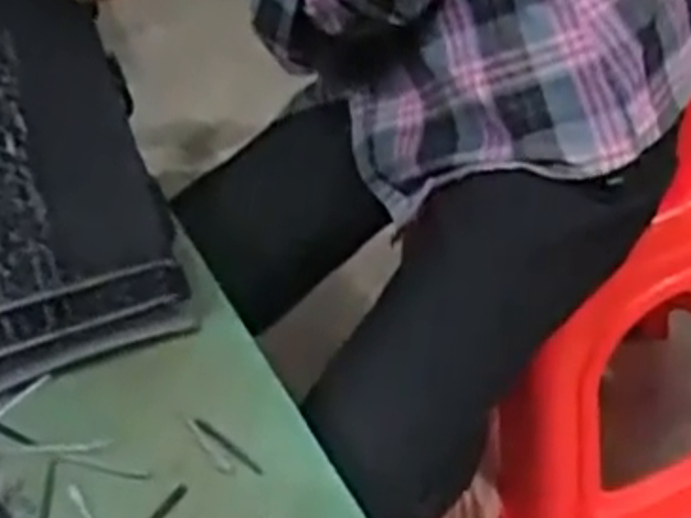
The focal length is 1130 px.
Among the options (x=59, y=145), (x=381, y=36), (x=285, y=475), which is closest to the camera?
(x=285, y=475)

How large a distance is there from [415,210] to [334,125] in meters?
0.145

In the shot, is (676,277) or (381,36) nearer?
(381,36)

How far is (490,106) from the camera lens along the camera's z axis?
3.077 ft

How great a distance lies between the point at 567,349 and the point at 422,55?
320mm

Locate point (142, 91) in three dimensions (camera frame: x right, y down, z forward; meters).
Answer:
(-0.475, -0.396, 2.723)

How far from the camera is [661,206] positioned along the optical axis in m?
1.002

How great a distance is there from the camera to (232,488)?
663 mm

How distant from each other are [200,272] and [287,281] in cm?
47.2

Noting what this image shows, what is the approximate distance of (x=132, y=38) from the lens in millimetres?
2612

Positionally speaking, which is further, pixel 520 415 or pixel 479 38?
pixel 520 415

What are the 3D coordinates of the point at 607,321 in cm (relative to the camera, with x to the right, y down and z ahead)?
(24.9, 6.0, 106.1)

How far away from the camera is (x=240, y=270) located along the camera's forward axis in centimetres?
127.3

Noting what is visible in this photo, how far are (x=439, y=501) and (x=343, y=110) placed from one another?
1.241ft

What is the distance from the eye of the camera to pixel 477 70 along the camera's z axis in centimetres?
93.9

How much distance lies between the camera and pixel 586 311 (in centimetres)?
104.2

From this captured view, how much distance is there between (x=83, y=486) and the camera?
27.24 inches

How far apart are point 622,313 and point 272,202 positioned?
385 millimetres

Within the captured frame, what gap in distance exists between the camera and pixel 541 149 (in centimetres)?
90.1

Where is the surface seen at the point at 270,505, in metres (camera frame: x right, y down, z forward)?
(-0.041, 0.137, 0.646)

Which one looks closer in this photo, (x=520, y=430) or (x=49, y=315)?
(x=49, y=315)

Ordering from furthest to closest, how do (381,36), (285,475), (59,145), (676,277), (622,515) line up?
(622,515)
(676,277)
(381,36)
(59,145)
(285,475)
